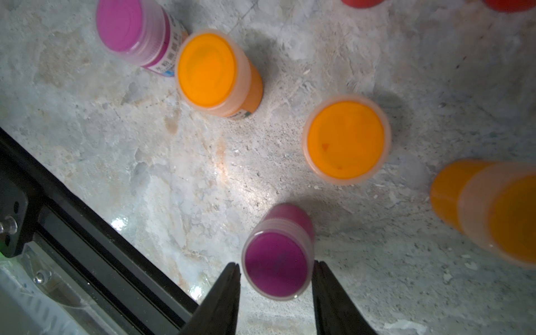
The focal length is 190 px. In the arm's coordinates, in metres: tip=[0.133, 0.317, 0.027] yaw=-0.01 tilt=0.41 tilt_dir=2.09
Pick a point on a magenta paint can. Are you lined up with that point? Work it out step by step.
Magenta paint can: pixel (140, 33)
Where the gripper would land: (273, 272)
Gap right in the image ≈ -0.065 m
Gap up in the image ≈ 0.108 m
Image right, in the arm's axes = (cos(yaw), sin(yaw)) = (cos(-0.01), sin(-0.01)) = (1.000, -0.010)
Image up, in the arm's axes = (-sin(yaw), cos(yaw)) = (0.010, 1.000)
Move = gap right × image right + gap up × image up = -0.065 × (1.000, -0.010) + 0.108 × (0.010, 1.000) = (-0.064, 0.109) m
Goal = tip + move = (0.133, 0.317) + (-0.064, 0.109) = (0.069, 0.426) m
Length of the move = √((-0.064)² + 0.109²) = 0.126 m
Lined up (within 0.02 m)? 0.126 ≥ 0.02, so no
